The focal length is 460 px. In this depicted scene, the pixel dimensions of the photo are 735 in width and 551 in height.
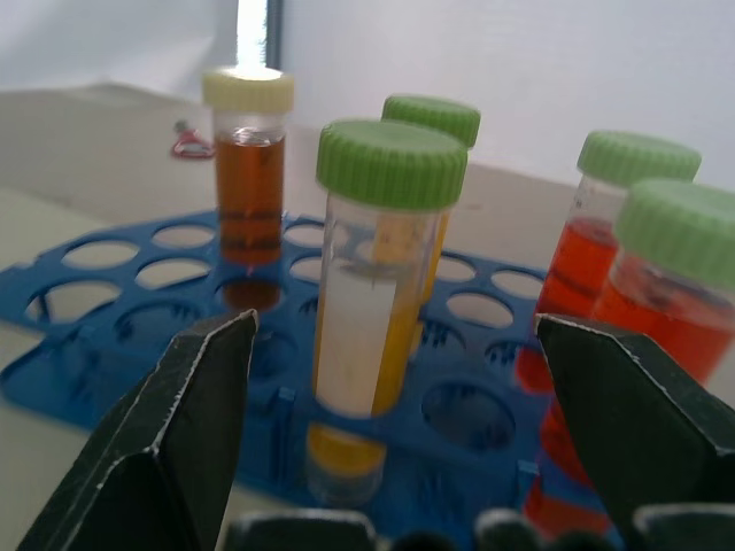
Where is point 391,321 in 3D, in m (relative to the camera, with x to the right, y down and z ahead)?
(0.007, 0.011, 0.111)

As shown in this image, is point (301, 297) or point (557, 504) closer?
point (557, 504)

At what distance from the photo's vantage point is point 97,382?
0.489 ft

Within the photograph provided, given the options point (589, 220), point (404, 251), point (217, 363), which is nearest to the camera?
point (217, 363)

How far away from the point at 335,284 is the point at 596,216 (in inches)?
3.80

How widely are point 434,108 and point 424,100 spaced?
0.012 m

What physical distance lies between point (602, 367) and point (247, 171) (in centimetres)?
13.7

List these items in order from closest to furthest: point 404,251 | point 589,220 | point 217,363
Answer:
point 217,363 → point 404,251 → point 589,220

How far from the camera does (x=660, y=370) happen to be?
0.221ft

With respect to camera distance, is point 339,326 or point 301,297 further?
point 301,297

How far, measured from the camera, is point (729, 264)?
83 millimetres

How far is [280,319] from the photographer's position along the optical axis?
15.9cm

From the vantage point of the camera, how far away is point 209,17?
2.755 feet

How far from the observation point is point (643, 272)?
0.323 ft

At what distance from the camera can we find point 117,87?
0.744 metres

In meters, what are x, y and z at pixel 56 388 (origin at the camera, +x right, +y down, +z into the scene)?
(-0.113, 0.042, 0.164)

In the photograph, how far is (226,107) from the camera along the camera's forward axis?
0.158 metres

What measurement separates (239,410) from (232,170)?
0.108 meters

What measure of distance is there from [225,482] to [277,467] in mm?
71

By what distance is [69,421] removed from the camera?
158 millimetres

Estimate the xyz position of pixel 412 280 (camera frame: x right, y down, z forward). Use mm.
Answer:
(12, 1, 108)

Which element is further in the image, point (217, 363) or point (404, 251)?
point (404, 251)

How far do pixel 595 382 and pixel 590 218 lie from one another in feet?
0.291
